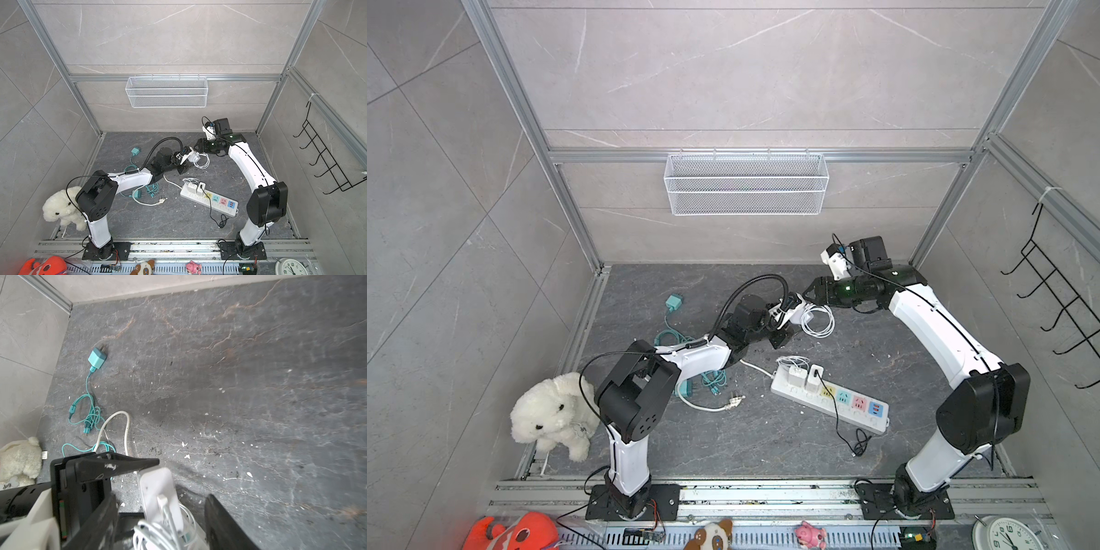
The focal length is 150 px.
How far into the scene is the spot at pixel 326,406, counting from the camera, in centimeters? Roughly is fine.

Somewhere near 26 centimetres.

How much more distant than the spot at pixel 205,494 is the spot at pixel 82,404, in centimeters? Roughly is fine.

Roughly 15 centimetres farther from the camera.

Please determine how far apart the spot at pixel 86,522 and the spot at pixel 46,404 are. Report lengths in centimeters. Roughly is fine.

roughly 66 centimetres

